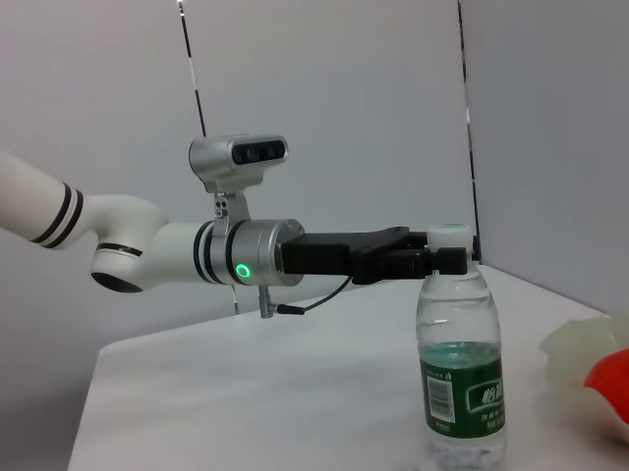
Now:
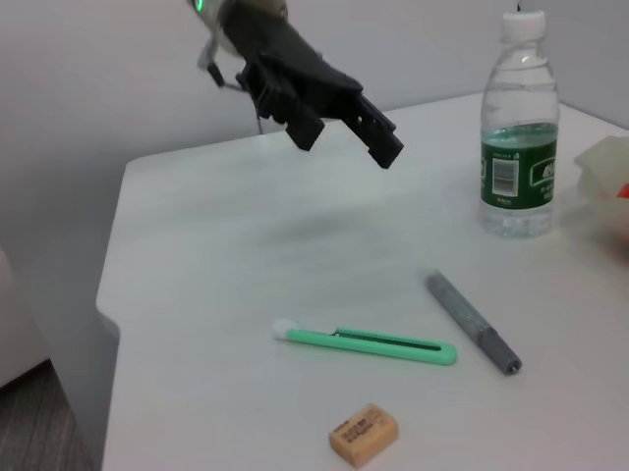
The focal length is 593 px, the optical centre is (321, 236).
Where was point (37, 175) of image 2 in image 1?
[7, 365]
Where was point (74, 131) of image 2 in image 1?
[49, 321]
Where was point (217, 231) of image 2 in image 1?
[189, 425]
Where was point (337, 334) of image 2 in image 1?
out of view
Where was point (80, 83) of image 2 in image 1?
[59, 274]
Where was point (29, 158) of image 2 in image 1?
[1, 349]
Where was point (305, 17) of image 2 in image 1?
[279, 207]
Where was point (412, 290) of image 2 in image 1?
out of view
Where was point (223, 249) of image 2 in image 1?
[194, 447]
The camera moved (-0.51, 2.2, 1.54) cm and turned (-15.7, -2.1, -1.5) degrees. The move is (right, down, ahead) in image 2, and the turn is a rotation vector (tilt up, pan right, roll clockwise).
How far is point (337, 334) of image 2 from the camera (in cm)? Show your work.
Match in image 1: out of view, so can't triangulate
Estimated depth ≈ 41.1 cm
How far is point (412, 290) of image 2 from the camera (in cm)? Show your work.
Match in image 1: out of view, so can't triangulate
Estimated depth ≈ 46.3 cm
